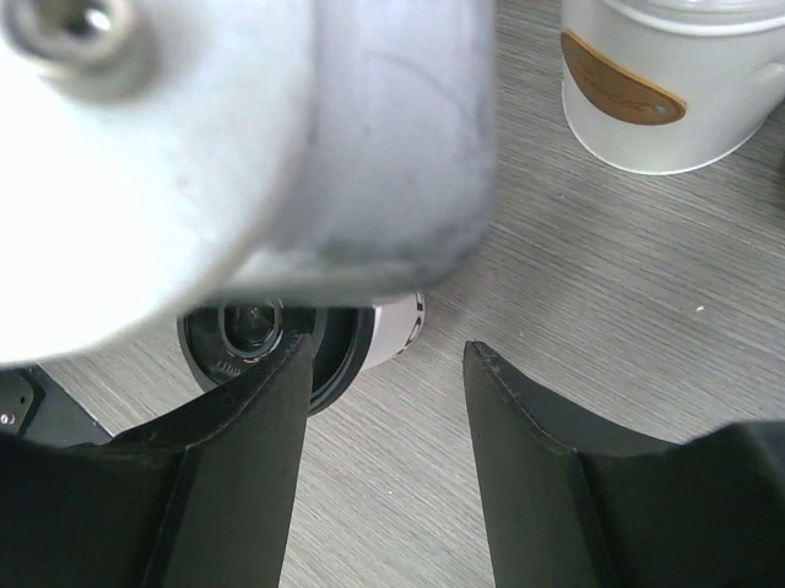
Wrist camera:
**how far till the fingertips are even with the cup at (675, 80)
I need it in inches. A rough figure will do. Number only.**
3

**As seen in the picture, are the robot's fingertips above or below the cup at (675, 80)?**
below

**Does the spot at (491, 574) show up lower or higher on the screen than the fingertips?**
lower

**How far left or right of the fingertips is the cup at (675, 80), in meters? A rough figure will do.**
0.10 right

